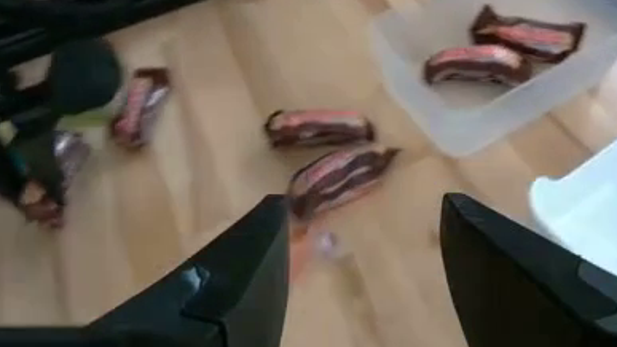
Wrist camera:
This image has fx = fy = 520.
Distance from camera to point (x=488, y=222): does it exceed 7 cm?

Yes

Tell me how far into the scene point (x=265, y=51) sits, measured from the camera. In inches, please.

Roughly 20.1 in

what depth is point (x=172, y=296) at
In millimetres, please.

Roughly 66 mm

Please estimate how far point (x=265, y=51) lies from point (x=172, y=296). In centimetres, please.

Roughly 46.5 cm

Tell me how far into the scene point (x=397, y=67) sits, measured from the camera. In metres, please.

Roughly 0.401 m

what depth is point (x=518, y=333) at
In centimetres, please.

Roughly 7.5 cm

